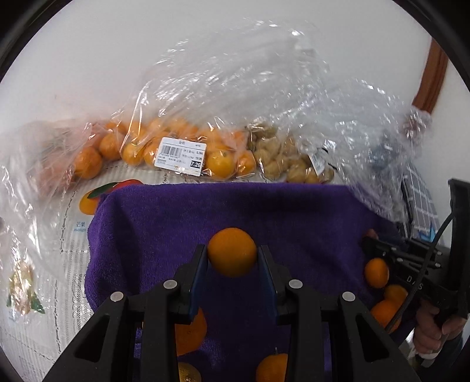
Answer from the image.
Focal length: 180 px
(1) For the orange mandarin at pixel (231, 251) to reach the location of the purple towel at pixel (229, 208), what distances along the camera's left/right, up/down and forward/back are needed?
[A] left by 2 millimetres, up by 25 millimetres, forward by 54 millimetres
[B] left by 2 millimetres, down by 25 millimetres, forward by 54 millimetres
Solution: [A] left by 2 millimetres, up by 25 millimetres, forward by 54 millimetres
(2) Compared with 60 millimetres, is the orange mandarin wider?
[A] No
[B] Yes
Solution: [A] No
